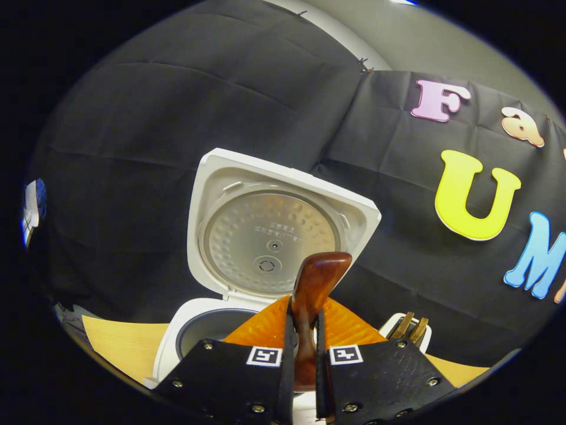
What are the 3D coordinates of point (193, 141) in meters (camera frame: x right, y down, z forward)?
(-0.319, -0.276, 0.568)

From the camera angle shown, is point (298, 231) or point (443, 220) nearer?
point (298, 231)

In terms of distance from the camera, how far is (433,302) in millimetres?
459

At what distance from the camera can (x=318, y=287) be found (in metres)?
0.10

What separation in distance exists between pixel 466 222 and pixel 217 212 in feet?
2.47

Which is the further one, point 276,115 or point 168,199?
point 276,115

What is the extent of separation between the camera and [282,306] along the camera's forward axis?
0.12m

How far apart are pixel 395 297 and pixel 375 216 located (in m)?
0.59

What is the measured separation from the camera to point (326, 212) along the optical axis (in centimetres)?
22.7

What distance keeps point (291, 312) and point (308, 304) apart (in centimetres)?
1.6

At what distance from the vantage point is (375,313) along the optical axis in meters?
0.61

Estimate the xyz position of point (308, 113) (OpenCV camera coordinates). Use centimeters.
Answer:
(10.6, -52.6, 76.9)

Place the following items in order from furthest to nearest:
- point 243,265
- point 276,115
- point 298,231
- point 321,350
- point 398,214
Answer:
point 276,115 > point 398,214 > point 243,265 > point 298,231 > point 321,350

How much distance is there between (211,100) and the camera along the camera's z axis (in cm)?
52.8

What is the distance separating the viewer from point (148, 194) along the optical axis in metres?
0.54

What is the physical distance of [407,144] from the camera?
0.63 meters

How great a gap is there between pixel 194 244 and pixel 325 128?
2.865ft

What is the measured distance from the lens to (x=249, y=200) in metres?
0.22

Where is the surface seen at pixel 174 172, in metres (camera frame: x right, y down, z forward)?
(-0.385, -0.157, 0.574)

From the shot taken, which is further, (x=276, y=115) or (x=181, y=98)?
(x=276, y=115)

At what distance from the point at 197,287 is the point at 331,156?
0.96m

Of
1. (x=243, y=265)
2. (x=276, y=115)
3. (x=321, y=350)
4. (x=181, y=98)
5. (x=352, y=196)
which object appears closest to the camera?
(x=321, y=350)

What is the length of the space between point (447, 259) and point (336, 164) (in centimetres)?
66.9
